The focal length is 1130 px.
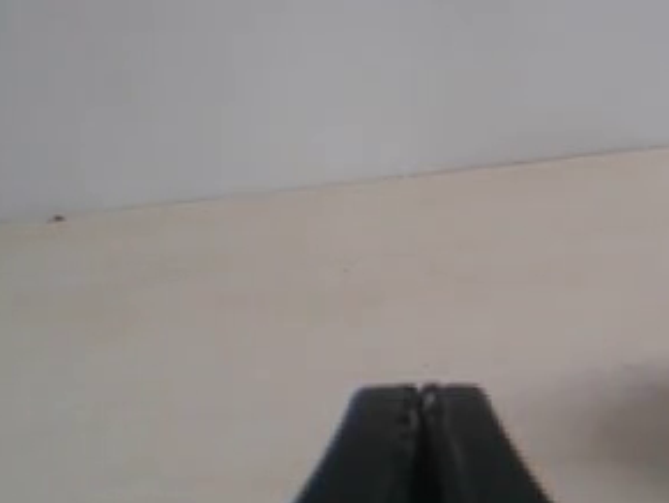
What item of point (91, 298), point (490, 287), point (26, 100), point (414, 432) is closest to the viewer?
point (414, 432)

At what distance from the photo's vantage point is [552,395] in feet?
1.615

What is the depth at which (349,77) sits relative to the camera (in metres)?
0.673

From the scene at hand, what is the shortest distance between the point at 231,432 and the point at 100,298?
16.0cm

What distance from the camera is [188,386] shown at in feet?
1.785

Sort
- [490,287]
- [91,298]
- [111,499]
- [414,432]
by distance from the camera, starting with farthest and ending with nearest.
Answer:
[91,298] → [490,287] → [111,499] → [414,432]

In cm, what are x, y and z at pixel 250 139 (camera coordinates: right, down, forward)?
(-5.2, -6.9, 69.8)

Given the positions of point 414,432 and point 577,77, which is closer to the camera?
point 414,432

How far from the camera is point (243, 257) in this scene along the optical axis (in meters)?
0.651

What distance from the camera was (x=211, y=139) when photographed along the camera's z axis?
0.699m

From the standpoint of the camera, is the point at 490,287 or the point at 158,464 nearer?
the point at 158,464

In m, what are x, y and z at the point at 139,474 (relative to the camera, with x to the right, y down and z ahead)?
(-0.080, 0.092, 0.490)

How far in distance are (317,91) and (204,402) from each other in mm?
228

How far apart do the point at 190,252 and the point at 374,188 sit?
12.2 centimetres

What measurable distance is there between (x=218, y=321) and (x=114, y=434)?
9.3 cm

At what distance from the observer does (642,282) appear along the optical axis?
1.840ft

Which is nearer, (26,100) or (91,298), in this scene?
(91,298)

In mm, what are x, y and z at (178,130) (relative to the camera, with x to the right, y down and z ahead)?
(-95, -74, 697)

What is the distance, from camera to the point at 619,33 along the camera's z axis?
0.652 m

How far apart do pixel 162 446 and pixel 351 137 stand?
0.847ft

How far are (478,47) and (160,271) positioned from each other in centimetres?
22.5

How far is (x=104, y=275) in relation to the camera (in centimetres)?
65.6

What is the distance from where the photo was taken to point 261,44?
0.664 m
